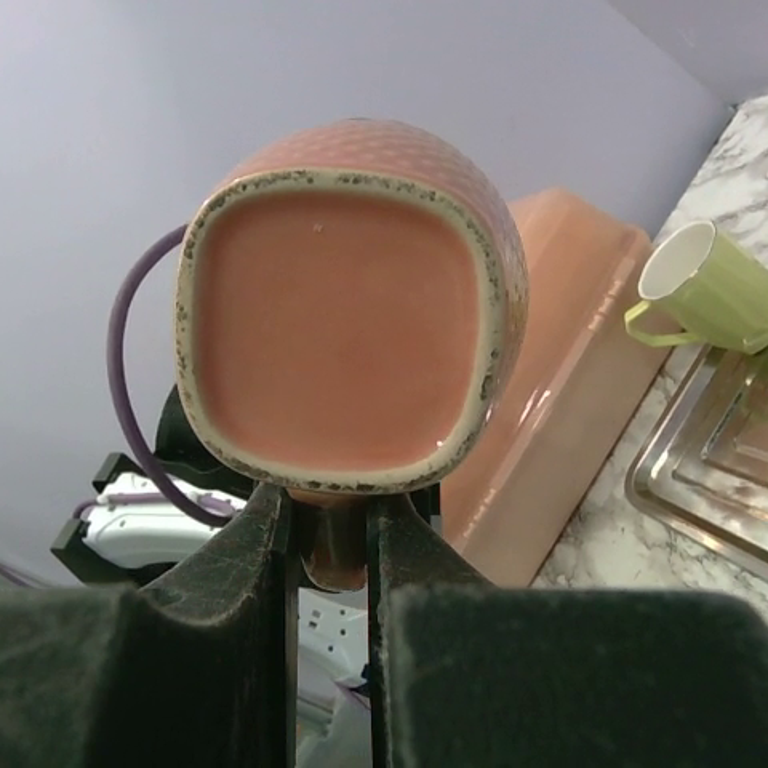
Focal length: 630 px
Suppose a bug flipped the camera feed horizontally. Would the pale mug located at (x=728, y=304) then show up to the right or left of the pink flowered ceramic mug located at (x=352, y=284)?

Left.

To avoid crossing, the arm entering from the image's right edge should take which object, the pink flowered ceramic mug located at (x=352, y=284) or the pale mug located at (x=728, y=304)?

The pale mug.

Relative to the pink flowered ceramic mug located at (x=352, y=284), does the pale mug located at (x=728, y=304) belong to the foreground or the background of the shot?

The background.

